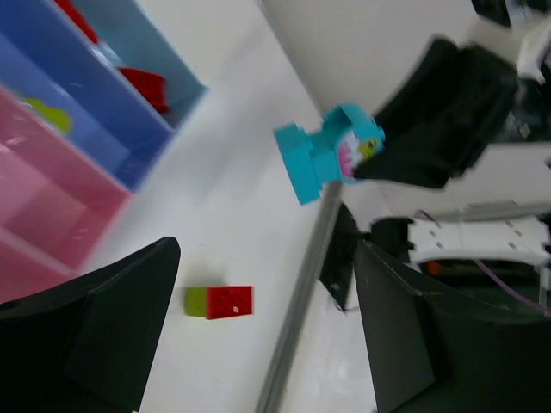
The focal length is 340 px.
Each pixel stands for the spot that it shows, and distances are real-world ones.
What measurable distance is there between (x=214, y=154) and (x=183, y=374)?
0.268 meters

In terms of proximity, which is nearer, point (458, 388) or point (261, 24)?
point (458, 388)

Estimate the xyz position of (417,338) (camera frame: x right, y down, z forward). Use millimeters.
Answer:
(35, 32, 82)

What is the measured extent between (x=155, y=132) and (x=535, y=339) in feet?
1.046

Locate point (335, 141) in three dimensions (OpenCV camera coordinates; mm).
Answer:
(45, -51, 254)

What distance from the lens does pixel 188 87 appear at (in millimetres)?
359

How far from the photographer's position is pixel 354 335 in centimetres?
68.8

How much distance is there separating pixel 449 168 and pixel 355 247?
0.413 metres

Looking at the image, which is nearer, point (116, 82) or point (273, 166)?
point (116, 82)

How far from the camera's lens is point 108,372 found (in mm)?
88

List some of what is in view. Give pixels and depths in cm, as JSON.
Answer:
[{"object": "cyan lego", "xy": [322, 155], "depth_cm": 25.9}]

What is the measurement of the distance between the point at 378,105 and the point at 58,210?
0.646 meters

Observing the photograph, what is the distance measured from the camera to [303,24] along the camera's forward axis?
0.653 meters

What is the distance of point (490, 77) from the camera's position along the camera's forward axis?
23.2 centimetres

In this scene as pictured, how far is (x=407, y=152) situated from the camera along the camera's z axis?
0.885ft

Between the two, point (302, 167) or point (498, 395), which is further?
point (302, 167)

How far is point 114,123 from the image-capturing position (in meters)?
0.320

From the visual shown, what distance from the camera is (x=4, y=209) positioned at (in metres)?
0.257
